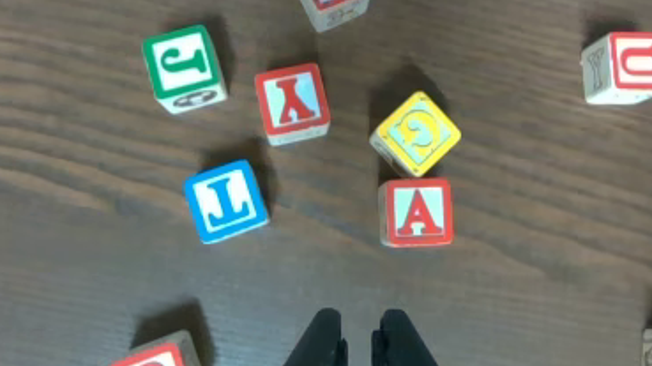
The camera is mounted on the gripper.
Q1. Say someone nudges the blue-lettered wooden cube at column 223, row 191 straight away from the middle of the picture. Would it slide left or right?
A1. left

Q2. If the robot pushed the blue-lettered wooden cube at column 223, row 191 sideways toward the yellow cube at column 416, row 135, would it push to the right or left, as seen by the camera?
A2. right

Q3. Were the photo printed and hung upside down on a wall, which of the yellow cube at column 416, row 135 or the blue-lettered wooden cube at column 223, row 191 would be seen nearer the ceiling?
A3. the blue-lettered wooden cube

